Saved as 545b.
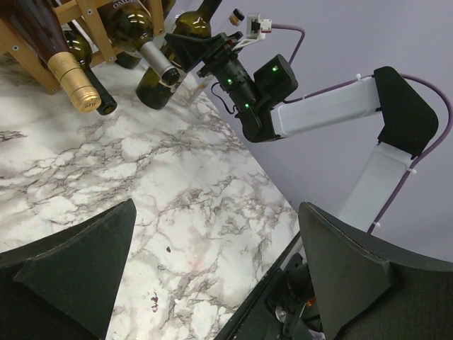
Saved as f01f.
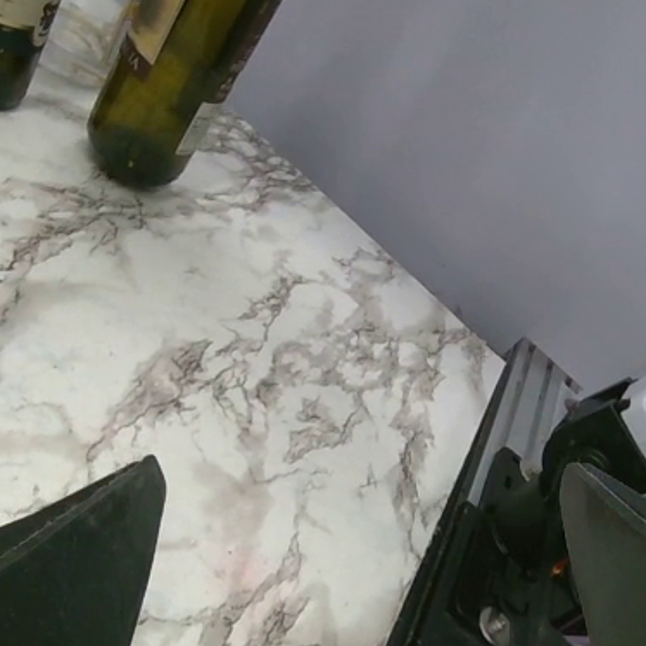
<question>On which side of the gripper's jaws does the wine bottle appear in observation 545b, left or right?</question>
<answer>Left</answer>
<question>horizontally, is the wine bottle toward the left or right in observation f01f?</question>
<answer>Left</answer>
